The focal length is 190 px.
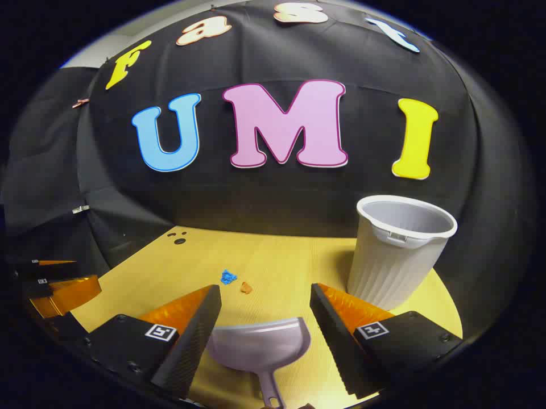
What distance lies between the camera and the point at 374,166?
474 mm

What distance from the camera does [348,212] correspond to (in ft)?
1.88

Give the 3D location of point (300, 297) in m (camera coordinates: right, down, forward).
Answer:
(0.070, 0.255, 0.386)

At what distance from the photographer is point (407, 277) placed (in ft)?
0.75

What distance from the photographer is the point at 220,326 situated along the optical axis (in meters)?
0.30

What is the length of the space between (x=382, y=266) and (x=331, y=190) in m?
0.33

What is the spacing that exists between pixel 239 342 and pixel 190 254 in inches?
15.95

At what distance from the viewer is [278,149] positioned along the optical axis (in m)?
0.50

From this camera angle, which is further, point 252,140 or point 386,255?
point 252,140

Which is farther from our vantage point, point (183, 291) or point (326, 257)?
point (326, 257)

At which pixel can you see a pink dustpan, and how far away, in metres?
(260, 343), 0.252 metres

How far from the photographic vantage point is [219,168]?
0.57m

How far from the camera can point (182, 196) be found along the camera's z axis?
65.3cm

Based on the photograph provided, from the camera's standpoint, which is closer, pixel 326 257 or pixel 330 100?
pixel 330 100

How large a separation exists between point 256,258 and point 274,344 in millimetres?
330

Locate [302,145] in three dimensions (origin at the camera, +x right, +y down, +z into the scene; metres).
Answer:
(0.083, -0.187, 0.482)

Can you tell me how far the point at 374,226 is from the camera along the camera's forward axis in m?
0.24

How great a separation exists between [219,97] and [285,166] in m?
0.32
